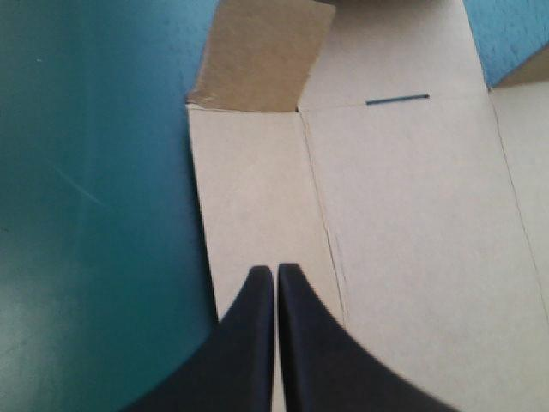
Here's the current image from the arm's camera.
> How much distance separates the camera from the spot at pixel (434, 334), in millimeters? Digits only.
337
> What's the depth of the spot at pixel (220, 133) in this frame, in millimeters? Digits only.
324
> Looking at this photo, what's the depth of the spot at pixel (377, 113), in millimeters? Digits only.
364
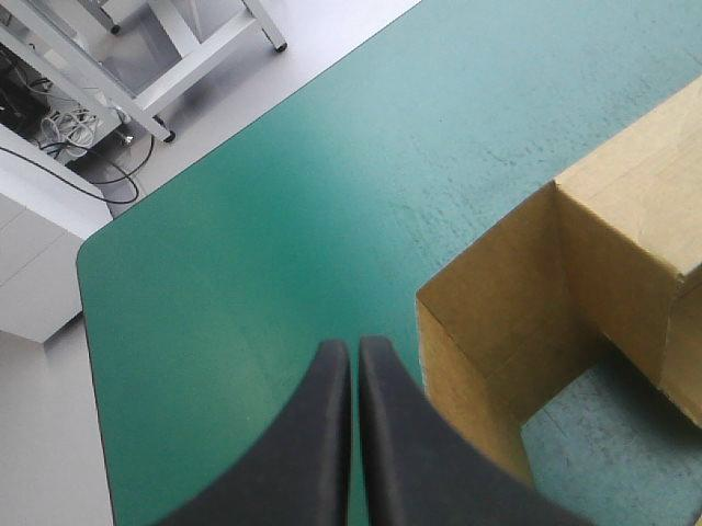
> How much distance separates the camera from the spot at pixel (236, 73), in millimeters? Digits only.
2212
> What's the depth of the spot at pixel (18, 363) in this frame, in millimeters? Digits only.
1944
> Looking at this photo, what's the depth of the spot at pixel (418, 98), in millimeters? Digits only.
625
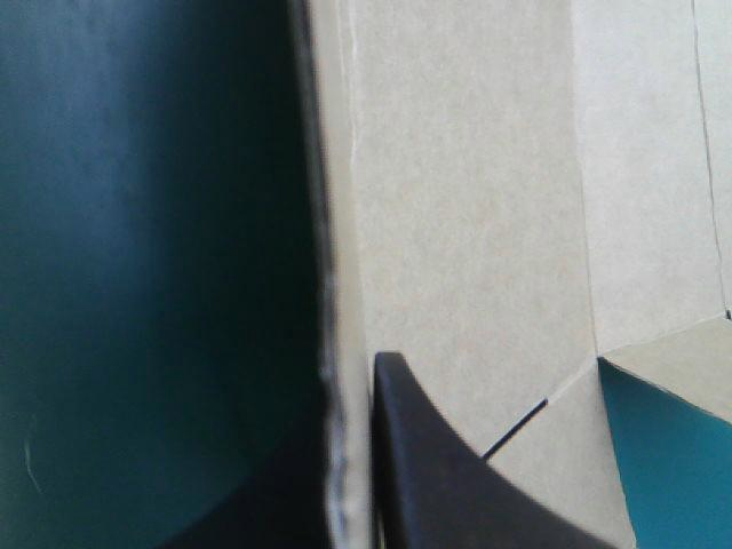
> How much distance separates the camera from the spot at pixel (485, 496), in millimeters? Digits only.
67
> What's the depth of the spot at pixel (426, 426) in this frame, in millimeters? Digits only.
86
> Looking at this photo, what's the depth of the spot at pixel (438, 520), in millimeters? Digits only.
62
